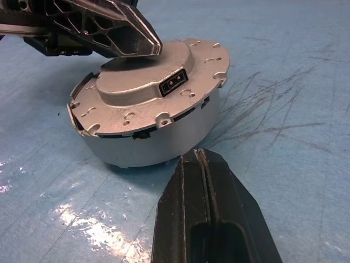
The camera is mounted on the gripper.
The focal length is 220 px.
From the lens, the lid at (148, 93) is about 0.104 m away.
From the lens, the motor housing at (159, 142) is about 0.103 m away.
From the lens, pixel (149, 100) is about 0.106 m away.
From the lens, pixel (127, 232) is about 0.112 m away.
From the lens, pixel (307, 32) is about 0.211 m away.
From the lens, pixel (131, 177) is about 0.134 m away.
